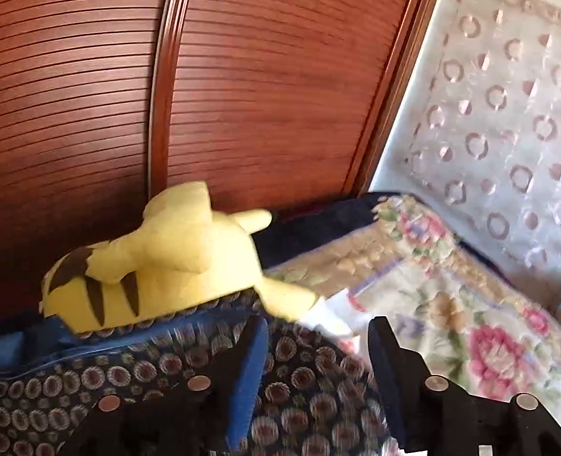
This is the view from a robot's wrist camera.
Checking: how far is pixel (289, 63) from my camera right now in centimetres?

66.1 cm

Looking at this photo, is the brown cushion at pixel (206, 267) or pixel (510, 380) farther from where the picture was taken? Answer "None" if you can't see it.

None

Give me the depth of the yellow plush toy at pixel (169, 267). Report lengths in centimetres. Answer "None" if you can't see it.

36.3 cm

